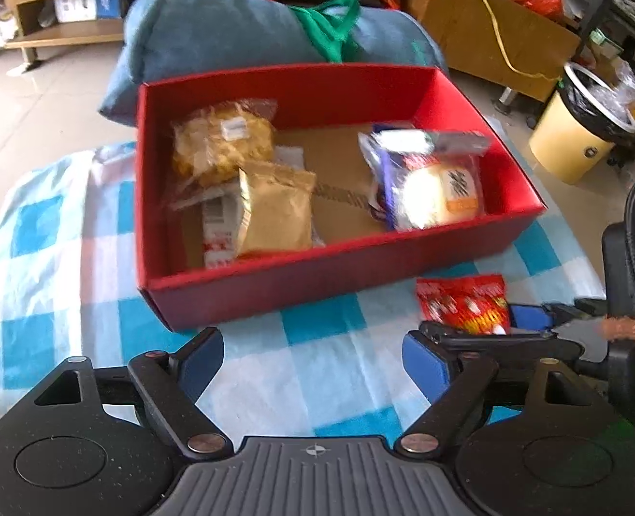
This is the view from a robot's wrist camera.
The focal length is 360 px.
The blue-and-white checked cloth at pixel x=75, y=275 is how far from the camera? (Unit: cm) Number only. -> 22
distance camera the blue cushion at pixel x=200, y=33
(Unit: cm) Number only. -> 26
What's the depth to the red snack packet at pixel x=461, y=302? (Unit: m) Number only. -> 0.24
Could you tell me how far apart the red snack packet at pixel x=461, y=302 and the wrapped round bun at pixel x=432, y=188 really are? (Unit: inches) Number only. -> 3
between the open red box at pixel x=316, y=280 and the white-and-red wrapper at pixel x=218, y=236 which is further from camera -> white-and-red wrapper
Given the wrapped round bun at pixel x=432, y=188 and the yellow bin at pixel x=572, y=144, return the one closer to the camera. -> wrapped round bun
